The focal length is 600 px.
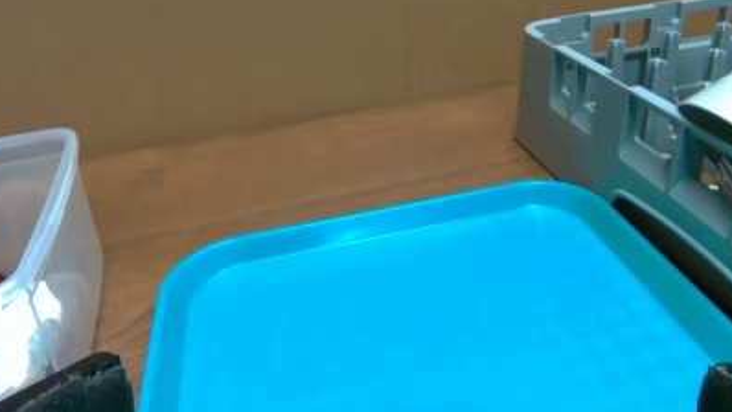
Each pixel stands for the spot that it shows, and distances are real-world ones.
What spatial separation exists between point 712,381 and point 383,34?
1.812ft

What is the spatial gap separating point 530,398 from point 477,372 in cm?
3.1

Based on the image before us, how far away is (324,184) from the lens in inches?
20.02

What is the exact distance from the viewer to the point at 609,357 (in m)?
0.31

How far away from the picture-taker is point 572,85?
1.406ft

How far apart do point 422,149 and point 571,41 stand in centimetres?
16.5

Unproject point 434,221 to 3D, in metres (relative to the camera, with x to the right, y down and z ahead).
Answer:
(0.051, 0.011, 0.433)

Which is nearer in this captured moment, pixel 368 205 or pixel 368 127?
pixel 368 205

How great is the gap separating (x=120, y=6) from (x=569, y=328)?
46.8 cm

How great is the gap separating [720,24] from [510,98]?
21.3 centimetres

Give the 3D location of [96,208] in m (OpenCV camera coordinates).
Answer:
(-0.221, 0.002, 0.512)

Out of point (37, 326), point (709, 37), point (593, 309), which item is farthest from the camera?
point (709, 37)

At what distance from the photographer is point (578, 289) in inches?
14.06

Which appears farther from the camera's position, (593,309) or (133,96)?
(133,96)

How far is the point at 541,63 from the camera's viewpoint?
0.47 meters

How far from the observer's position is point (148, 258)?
1.455ft

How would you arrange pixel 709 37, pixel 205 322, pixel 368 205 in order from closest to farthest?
pixel 205 322 < pixel 368 205 < pixel 709 37

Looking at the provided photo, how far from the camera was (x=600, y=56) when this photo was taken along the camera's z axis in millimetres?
526

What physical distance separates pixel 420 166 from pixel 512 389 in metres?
0.25

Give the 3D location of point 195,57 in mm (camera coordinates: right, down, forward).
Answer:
(-162, -142, 580)

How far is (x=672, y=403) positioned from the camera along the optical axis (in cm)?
28.0

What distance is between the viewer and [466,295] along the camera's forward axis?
0.36m

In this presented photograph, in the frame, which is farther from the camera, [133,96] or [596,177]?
[133,96]
